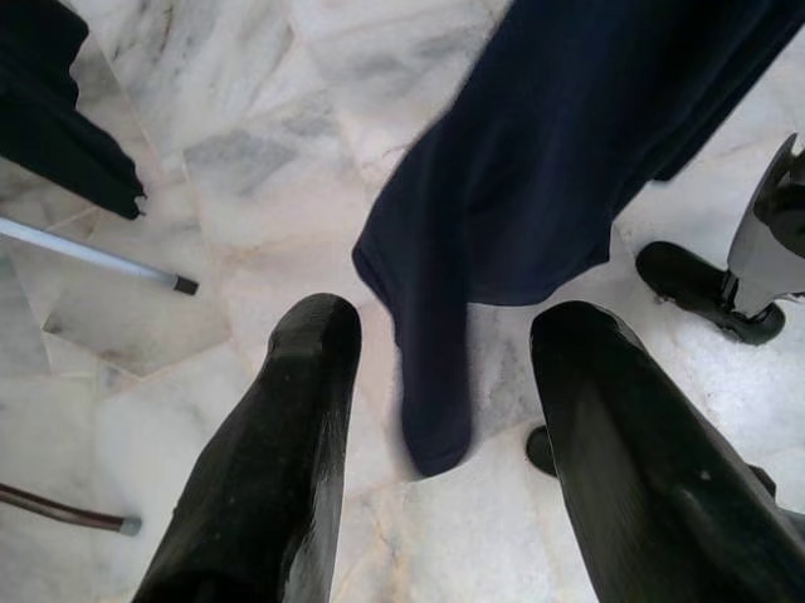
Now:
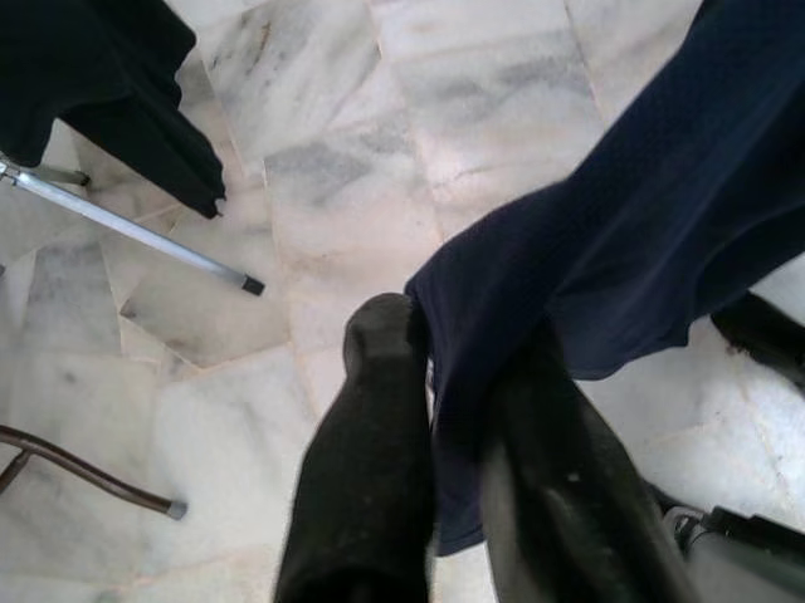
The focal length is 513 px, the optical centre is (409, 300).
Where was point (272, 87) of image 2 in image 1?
[182, 75]
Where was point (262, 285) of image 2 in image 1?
[195, 284]
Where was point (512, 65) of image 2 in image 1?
[428, 38]
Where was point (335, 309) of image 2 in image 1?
[274, 300]
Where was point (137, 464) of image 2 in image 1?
[82, 484]
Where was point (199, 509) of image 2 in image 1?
[154, 521]
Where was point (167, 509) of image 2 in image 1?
[120, 526]
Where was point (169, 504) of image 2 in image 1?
[121, 521]
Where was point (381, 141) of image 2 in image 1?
[304, 124]
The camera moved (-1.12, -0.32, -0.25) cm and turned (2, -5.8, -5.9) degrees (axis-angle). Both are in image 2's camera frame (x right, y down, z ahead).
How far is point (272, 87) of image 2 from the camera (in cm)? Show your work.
Same point in image 1: (182, 75)
Lens distortion: small
Without the rotation = (182, 75) rotated by (-2, 5.8, 5.9) degrees = (266, 85)
Parallax in x = 266 - 272 = -6 px, too small to triangulate
Depth: about 91.9 cm
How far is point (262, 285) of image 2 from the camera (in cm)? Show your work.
Same point in image 1: (195, 284)
Lens distortion: small
Without the rotation = (195, 284) rotated by (-2, 5.8, 5.9) degrees = (256, 284)
Parallax in x = 256 - 262 = -6 px, too small to triangulate
Depth: about 84.3 cm
